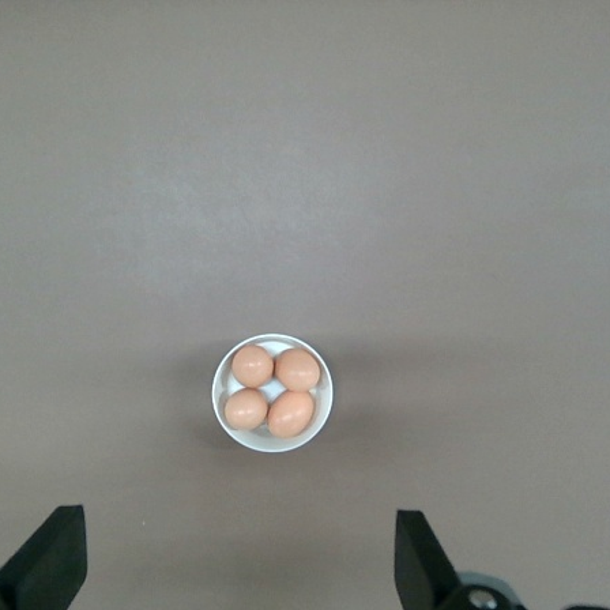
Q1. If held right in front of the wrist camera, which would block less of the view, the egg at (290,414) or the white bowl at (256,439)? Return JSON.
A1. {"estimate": "the egg"}

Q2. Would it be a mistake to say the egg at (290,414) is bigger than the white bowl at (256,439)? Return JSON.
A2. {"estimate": "yes"}

